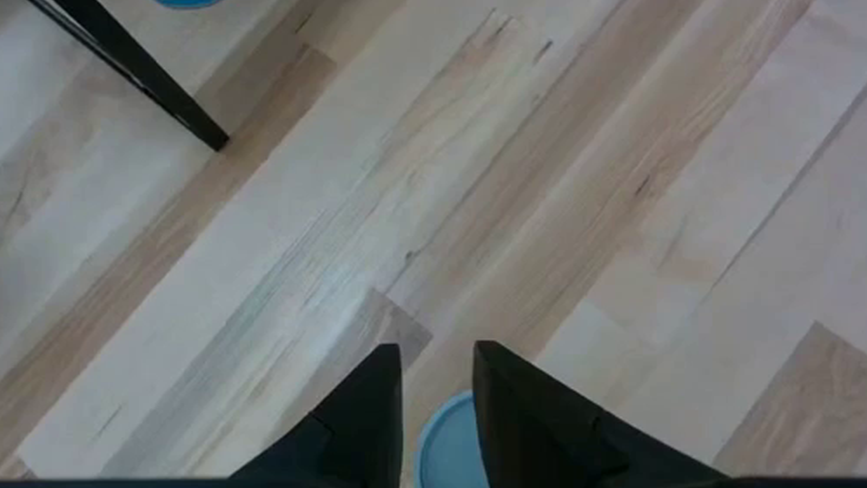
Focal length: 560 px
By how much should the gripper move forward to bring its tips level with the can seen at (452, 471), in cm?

7.9cm.

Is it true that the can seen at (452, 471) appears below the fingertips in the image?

Yes.

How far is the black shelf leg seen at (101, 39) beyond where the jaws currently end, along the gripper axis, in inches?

5.2in.

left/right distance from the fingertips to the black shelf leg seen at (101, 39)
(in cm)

11.7cm left.

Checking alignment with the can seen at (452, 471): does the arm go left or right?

Right.

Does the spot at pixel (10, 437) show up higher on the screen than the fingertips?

No.

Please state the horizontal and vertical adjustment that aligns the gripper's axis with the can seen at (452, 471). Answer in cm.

1.6cm right, then 9.0cm down.

